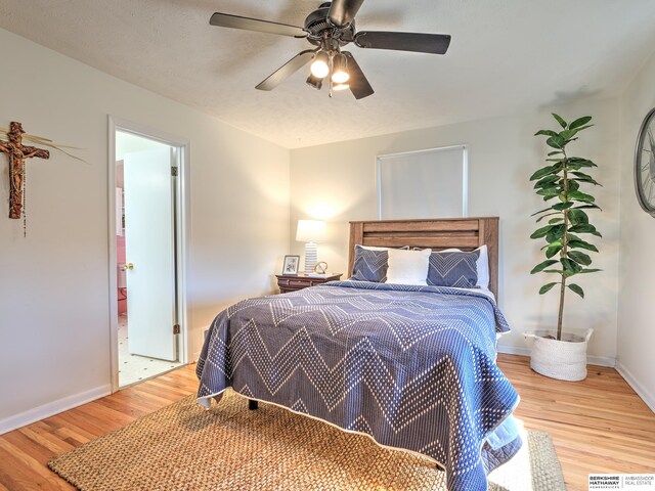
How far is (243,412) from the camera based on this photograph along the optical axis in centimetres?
224

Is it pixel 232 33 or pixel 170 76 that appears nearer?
pixel 232 33

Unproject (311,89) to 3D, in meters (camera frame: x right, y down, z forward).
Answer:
(-0.13, -1.27, 2.76)

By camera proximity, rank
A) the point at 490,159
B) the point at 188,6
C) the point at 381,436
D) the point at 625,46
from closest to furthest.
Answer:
the point at 381,436
the point at 188,6
the point at 625,46
the point at 490,159

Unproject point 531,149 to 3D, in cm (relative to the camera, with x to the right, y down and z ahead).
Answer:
(195, -91, 325)

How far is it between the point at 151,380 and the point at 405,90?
3.18 metres

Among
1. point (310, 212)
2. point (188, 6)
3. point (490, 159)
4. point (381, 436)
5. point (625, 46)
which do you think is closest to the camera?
point (381, 436)

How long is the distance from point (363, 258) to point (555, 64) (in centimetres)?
209

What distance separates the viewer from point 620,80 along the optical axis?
2.62 meters

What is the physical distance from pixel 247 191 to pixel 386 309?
2.44 meters

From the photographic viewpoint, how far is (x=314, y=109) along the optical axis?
3.19 m

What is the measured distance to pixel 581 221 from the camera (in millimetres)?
2670

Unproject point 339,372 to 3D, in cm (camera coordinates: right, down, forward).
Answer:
(6, 61, 164)

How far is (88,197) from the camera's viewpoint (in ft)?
7.93

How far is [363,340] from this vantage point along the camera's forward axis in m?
1.60

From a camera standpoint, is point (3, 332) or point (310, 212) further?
point (310, 212)

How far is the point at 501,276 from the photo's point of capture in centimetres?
336

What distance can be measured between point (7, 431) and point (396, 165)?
12.5 feet

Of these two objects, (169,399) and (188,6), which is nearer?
(188,6)

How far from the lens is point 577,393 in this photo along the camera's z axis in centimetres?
252

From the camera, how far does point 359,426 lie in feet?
5.15

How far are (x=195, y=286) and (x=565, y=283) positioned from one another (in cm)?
337

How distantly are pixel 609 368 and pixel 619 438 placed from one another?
4.41 feet
